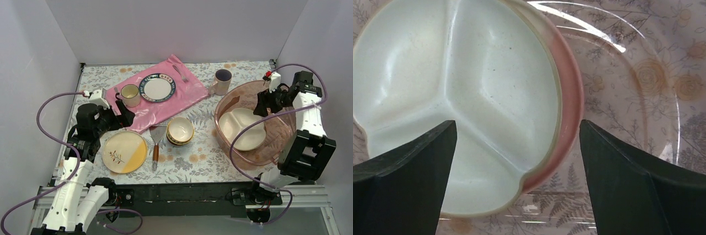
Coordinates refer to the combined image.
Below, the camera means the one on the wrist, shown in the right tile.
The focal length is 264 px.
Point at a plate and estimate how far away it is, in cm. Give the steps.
Location: (452, 96)
Edges: (372, 15), (555, 168)
Span in the image = √((555 − 372)² + (168 − 15)²) = 239 px
Actual span ≈ 22.2 cm
Distance from the camera = focal length × actual span / span in the image = 264 × 22.2 / 239 = 24.5 cm
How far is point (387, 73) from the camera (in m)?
0.271
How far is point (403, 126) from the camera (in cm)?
25.7
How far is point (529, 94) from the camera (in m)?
0.230
